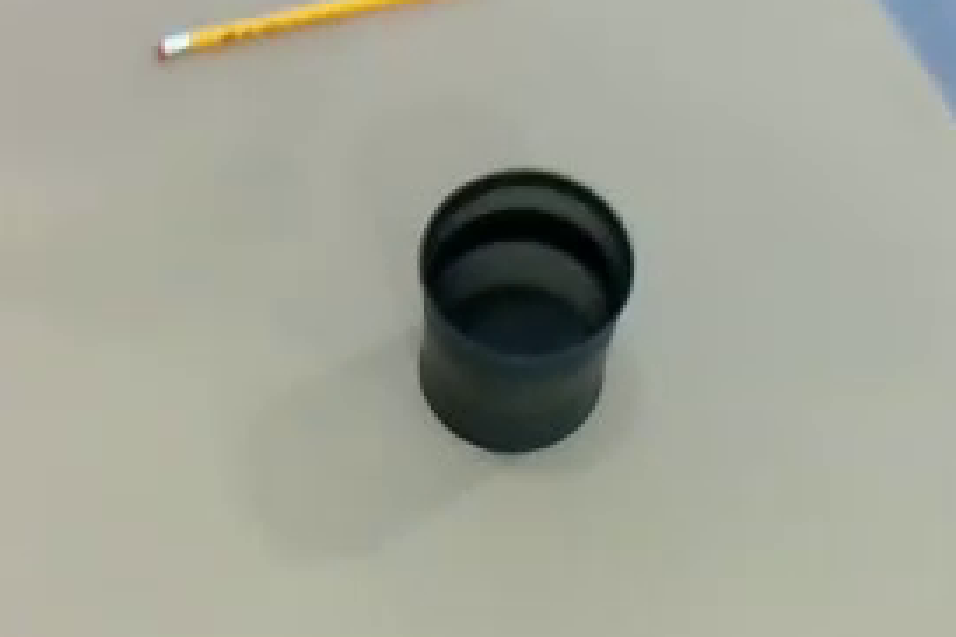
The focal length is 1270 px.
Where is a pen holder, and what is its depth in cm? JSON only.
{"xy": [523, 257], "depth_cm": 53.5}
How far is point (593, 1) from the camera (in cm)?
65.6
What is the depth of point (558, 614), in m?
0.528
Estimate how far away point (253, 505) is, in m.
0.529
